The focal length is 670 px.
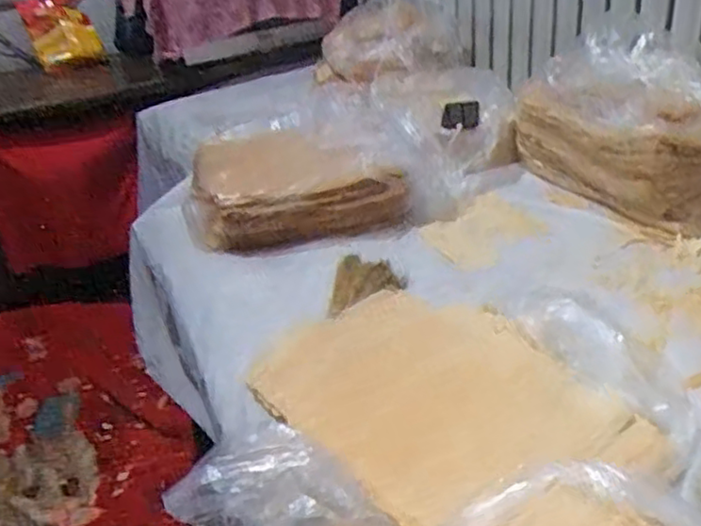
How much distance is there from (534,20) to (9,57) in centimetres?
164.0

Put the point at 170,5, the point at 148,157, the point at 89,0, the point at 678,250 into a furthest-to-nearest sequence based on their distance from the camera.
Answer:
1. the point at 89,0
2. the point at 170,5
3. the point at 148,157
4. the point at 678,250

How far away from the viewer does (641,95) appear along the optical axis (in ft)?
3.73

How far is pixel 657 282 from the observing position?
3.319 feet

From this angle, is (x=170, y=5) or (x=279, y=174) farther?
(x=170, y=5)

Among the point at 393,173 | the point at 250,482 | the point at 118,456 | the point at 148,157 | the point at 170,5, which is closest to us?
the point at 250,482

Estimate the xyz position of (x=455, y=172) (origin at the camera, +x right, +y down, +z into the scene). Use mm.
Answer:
(200, -171, 1268)

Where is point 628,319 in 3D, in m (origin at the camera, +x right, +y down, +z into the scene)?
(0.397, 0.080, 0.951)

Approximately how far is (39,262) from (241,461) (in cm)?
157.7

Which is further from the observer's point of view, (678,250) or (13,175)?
(13,175)

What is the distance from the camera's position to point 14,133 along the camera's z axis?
1.84 m

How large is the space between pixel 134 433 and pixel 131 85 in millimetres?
1358

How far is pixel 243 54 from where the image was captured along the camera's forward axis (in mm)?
2205

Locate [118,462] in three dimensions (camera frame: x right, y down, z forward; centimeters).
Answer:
(-53.6, 46.0, 153.9)

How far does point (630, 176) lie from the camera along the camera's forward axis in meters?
1.12

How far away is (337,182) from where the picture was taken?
1.16 m

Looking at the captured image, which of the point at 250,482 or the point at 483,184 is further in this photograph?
the point at 483,184

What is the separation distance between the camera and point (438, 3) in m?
2.17

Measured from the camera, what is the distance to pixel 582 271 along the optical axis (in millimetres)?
1045

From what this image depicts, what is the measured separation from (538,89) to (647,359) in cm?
61.7

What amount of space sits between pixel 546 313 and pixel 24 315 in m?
1.71

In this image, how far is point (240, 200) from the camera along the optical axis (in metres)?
1.13

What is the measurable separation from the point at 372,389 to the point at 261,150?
601mm
